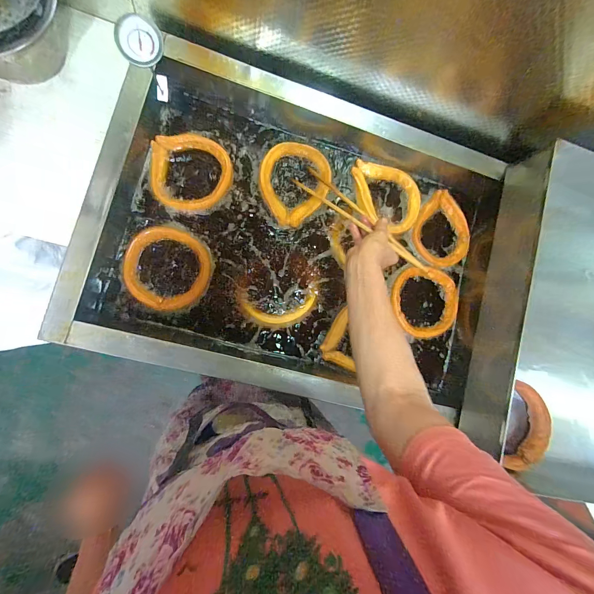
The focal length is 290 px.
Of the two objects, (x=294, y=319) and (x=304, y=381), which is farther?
(x=294, y=319)

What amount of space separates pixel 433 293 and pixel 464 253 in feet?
0.41

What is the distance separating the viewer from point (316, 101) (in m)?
0.61

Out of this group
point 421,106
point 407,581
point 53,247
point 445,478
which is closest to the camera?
point 407,581

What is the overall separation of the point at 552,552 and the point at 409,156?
701mm

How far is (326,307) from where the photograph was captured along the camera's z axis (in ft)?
2.10

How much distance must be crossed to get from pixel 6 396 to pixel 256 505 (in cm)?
137.1

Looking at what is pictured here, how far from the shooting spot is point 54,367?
1.13 meters

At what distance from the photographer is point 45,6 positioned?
1.439ft

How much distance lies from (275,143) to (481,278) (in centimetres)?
53.2

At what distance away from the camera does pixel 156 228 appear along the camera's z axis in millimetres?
571

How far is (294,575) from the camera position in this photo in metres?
0.19

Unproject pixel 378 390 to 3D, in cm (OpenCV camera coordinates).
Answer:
(10.2, 11.4, 37.1)

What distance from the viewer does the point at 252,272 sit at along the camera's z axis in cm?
61.7

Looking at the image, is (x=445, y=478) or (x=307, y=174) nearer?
(x=445, y=478)

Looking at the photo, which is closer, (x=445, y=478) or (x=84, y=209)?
(x=445, y=478)

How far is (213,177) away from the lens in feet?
1.96

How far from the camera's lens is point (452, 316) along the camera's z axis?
0.68 metres

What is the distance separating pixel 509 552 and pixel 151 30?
0.60 metres

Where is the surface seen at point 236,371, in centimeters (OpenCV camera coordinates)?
(-11.1, 13.4, 54.3)

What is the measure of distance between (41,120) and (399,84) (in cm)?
68.0

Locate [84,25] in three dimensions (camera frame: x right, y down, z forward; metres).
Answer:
(-0.400, -0.514, 0.525)

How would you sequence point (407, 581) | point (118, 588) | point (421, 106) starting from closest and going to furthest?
point (407, 581), point (118, 588), point (421, 106)
